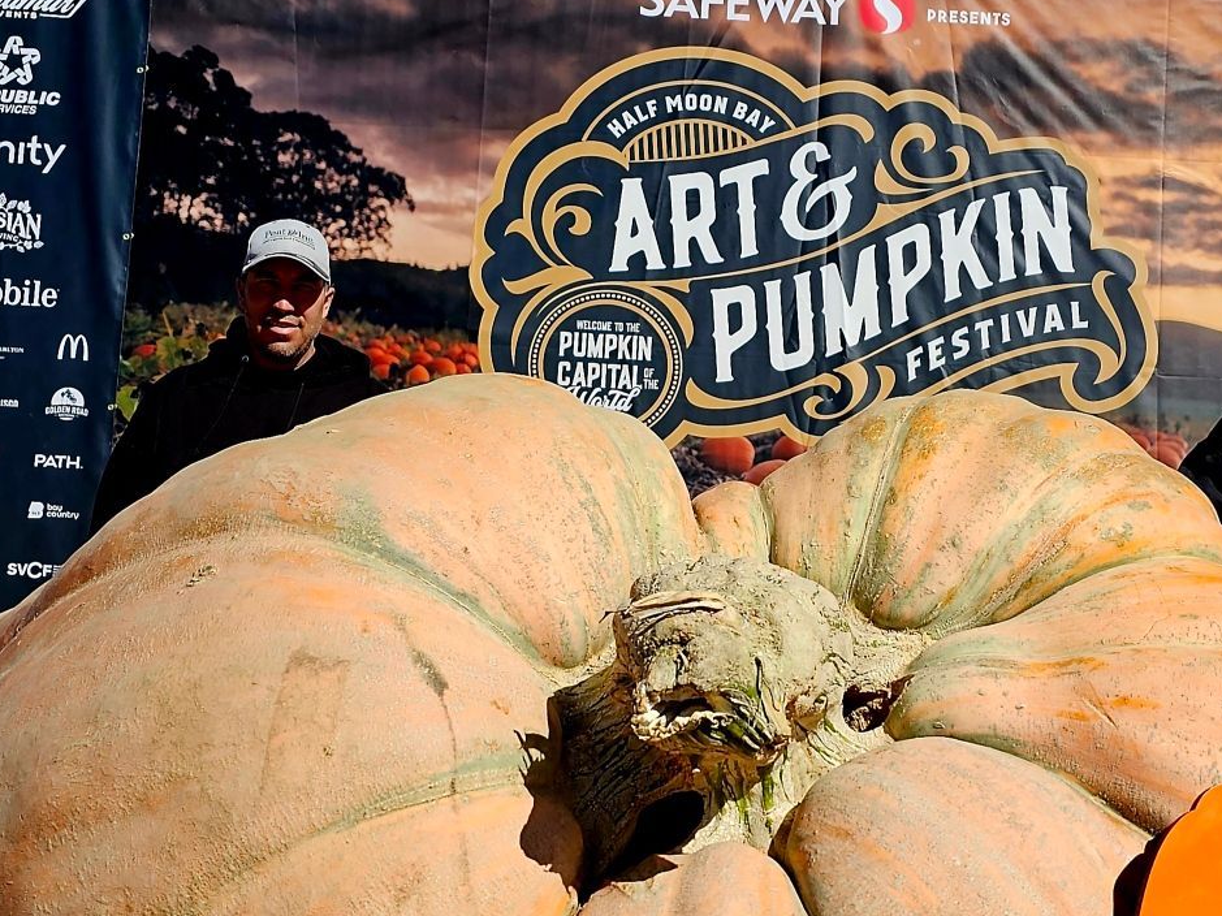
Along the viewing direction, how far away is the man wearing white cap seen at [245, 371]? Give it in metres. about 2.82m
